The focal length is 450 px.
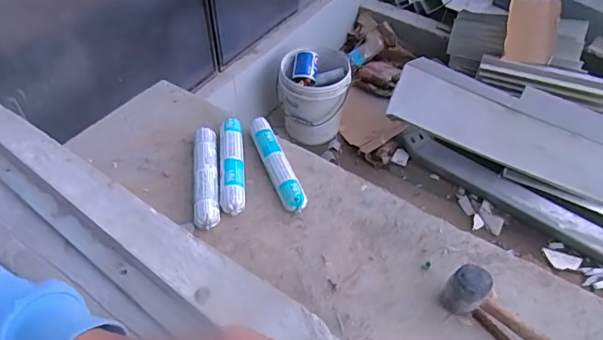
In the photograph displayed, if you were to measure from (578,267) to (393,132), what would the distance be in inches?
35.94

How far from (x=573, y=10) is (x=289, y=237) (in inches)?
66.55

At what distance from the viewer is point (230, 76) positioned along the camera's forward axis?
6.417ft

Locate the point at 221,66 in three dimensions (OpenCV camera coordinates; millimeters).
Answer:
(-343, -442, 1928)

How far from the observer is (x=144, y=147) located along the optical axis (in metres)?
1.093

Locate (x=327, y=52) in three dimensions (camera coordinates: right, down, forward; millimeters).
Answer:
(121, -537, 2056)

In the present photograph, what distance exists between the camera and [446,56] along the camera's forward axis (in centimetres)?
228.7

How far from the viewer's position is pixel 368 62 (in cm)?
253.4

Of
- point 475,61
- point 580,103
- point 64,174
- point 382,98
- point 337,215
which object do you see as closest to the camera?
point 64,174

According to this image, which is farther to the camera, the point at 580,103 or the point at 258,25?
the point at 258,25

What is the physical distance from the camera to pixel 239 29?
6.675ft

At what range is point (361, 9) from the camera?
2562mm

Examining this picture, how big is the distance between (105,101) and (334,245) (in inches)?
39.71

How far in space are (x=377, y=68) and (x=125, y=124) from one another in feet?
5.013

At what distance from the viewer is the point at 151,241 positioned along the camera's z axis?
1.456 feet

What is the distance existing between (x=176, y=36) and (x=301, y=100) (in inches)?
22.98

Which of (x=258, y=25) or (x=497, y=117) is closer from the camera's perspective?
(x=497, y=117)

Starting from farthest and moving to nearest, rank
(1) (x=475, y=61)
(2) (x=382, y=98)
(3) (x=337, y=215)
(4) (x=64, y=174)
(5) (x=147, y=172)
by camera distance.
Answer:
(2) (x=382, y=98) → (1) (x=475, y=61) → (5) (x=147, y=172) → (3) (x=337, y=215) → (4) (x=64, y=174)

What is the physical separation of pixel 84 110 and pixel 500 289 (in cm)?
127.9

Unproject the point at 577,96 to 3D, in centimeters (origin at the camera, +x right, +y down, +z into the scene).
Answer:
(107.9, -28.5, 175.1)

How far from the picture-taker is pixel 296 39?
2.217 m

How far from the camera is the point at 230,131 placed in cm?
108.6

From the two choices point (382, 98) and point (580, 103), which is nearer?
point (580, 103)
